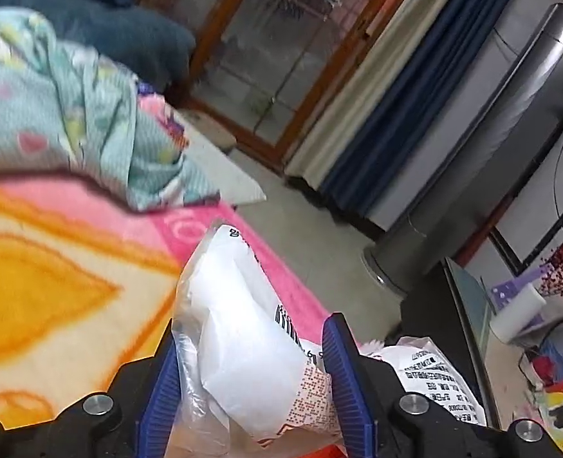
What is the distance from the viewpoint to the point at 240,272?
115mm

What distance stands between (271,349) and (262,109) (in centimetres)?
249.0

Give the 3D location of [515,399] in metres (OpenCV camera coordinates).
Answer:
(0.629, 0.443, 0.849)

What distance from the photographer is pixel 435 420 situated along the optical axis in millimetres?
69

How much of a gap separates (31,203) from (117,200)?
0.098 metres

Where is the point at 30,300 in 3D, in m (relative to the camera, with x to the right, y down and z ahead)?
(-0.177, 0.050, 0.237)

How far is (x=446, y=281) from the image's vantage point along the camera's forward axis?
1.320m

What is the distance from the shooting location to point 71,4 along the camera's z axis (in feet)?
4.477

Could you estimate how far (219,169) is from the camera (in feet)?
3.082

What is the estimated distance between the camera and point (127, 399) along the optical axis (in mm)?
77

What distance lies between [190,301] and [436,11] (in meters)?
2.130

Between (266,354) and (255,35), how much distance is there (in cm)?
252.4

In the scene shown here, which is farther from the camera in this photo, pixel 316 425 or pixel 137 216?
pixel 137 216

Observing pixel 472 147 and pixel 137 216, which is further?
pixel 472 147

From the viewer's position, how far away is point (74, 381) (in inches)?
8.42

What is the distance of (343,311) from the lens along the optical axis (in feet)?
5.266

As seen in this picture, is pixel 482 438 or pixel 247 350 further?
pixel 247 350

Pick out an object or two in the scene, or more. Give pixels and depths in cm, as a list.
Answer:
- white plastic bag (246, 361): 9.7 cm
